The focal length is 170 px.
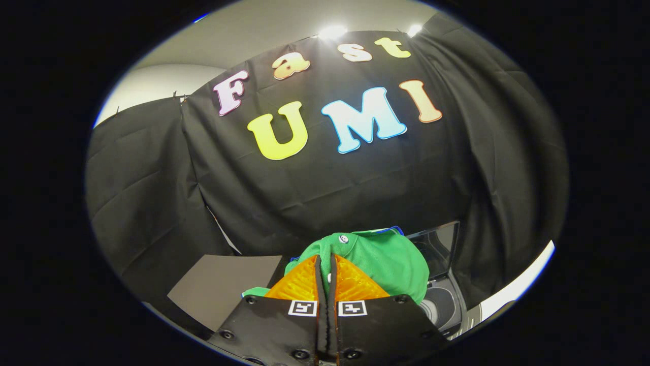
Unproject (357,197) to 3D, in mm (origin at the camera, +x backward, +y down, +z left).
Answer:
(-824, 46, -142)

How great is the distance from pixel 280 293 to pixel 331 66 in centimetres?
105.8

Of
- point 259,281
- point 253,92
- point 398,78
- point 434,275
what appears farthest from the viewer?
point 253,92

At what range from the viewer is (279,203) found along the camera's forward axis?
867mm

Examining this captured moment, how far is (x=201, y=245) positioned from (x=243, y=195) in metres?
0.430

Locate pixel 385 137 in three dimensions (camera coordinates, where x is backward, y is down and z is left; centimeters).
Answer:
(-74.0, -29.2, -27.6)

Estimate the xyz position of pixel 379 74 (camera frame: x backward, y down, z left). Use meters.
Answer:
(-0.657, -0.710, -0.270)

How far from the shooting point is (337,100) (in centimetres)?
73.0

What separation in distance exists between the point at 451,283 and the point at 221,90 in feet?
5.043

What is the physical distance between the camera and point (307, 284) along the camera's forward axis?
9.0 cm

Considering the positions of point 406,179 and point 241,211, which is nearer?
point 406,179

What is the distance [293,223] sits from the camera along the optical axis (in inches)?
35.16

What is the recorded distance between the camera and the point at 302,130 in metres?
0.791

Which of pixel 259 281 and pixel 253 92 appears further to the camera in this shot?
pixel 253 92

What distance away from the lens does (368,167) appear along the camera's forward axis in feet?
2.581

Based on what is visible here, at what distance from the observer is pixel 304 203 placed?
2.825 ft

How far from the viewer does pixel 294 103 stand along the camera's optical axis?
76.5 centimetres

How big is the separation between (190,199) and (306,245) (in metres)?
0.765

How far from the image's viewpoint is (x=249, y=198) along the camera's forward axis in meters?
0.869

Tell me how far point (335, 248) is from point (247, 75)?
3.907 ft

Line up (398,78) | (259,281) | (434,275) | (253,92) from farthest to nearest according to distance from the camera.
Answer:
1. (253,92)
2. (398,78)
3. (434,275)
4. (259,281)

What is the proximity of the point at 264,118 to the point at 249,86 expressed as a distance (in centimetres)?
31.9

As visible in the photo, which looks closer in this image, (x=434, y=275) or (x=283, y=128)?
(x=434, y=275)
